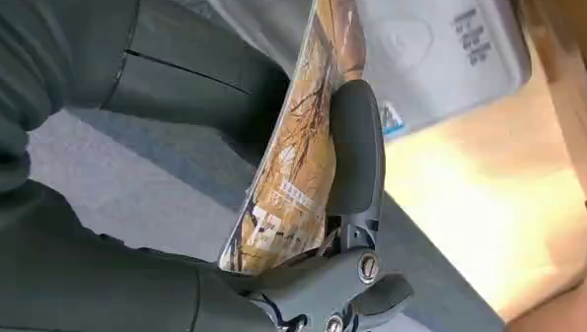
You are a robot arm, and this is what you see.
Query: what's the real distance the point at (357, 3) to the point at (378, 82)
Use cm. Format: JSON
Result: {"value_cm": 3.4}
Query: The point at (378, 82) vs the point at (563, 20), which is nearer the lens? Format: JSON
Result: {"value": "point at (563, 20)"}
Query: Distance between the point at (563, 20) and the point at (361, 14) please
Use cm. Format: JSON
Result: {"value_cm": 6.1}
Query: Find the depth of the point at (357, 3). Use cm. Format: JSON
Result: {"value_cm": 14.1}
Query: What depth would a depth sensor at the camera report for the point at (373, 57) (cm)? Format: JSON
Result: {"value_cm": 15.5}
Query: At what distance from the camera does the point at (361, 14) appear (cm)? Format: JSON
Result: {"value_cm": 14.3}
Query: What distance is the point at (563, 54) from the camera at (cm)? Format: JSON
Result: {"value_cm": 10.5}
